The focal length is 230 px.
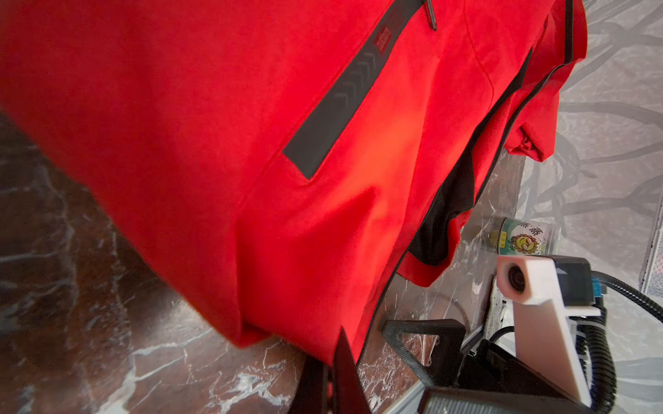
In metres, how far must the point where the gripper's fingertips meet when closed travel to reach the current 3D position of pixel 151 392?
0.088

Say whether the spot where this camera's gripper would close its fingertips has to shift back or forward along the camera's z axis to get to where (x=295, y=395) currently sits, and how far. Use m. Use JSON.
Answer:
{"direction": "back", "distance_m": 0.032}

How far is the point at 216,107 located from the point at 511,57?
276mm

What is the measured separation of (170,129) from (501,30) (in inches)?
10.96

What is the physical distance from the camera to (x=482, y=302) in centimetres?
47.6

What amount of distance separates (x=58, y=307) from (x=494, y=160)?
1.217ft

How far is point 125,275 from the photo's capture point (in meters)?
0.095

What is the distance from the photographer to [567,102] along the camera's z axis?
0.570 m

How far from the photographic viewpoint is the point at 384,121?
0.477ft

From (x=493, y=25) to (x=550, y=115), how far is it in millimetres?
271

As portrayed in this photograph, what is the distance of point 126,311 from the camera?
9.7 cm

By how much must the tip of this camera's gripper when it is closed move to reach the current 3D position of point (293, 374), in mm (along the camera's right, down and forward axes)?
(-25, 59, 68)

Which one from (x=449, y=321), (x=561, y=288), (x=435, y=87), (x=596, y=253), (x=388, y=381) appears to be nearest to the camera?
(x=561, y=288)

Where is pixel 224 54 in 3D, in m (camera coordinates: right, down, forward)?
(-0.037, -0.050, 0.081)

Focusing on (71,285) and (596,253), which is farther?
(596,253)

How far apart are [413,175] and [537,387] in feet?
0.509

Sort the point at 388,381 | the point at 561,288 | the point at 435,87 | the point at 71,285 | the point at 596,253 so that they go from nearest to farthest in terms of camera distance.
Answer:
the point at 71,285 < the point at 561,288 < the point at 435,87 < the point at 388,381 < the point at 596,253

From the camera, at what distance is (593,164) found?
1.752 ft

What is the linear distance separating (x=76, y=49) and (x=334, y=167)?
9.1 cm

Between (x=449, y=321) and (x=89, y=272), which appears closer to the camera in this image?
(x=89, y=272)

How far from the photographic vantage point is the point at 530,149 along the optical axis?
40.3cm

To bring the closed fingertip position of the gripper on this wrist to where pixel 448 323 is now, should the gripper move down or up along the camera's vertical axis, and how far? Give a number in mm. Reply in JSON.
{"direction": "down", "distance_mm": 52}

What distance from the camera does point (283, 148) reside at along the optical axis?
0.315 ft

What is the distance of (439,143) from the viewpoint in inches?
7.93

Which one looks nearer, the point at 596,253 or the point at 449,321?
the point at 449,321

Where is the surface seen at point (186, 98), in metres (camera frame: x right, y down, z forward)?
(-0.048, -0.034, 0.078)

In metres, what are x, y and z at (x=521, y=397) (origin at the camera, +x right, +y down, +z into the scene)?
(0.101, 0.095, 0.123)
